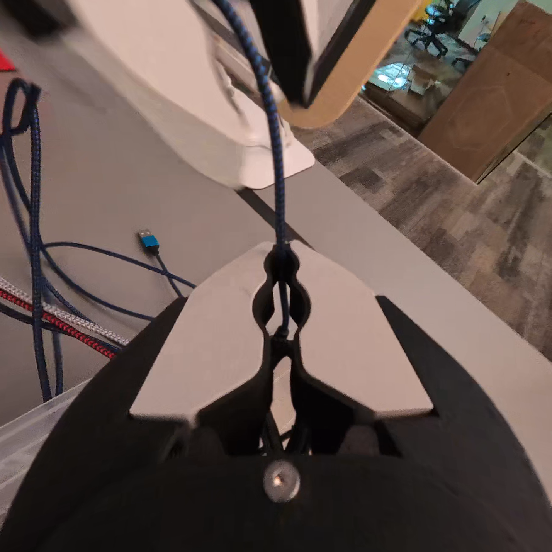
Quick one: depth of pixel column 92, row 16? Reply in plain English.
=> I'd estimate 4.8 centimetres.
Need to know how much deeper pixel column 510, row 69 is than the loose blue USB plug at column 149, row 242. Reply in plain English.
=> Roughly 153.8 centimetres.
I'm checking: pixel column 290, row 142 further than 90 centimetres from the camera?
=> no
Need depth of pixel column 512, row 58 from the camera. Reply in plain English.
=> Roughly 182.9 centimetres from the viewpoint.
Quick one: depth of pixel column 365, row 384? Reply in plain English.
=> About 7.0 centimetres from the camera.
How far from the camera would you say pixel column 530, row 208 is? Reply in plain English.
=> 240.3 centimetres, roughly.
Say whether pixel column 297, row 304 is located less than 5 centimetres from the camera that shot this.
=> no
